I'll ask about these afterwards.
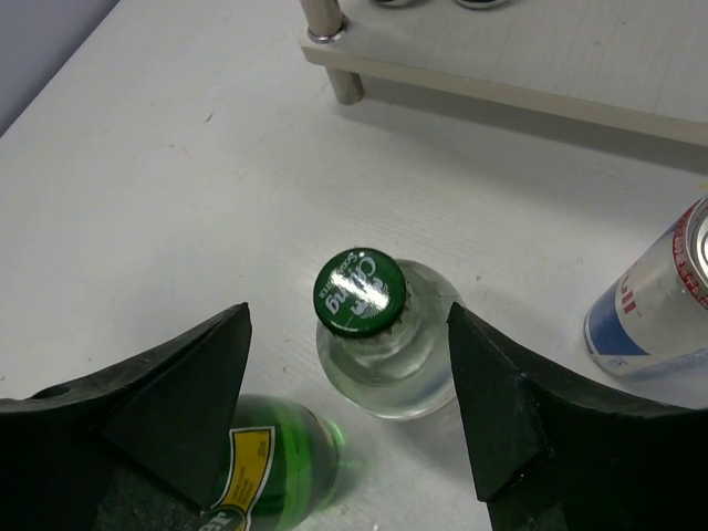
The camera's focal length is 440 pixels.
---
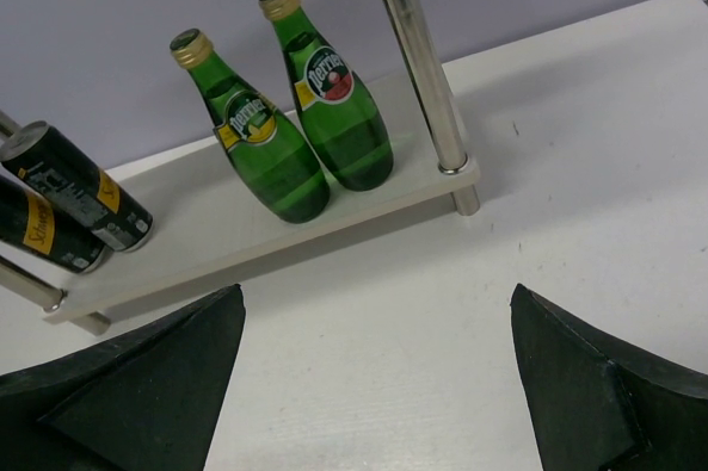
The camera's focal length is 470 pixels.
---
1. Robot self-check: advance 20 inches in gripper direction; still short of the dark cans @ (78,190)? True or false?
false
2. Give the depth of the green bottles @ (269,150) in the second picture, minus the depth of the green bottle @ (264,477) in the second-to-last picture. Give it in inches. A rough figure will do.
9 inches
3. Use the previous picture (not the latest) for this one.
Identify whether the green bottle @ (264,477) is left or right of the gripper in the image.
left
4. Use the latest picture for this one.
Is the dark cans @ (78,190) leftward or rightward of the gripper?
left
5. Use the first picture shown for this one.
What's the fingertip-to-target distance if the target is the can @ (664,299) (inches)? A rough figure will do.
4 inches
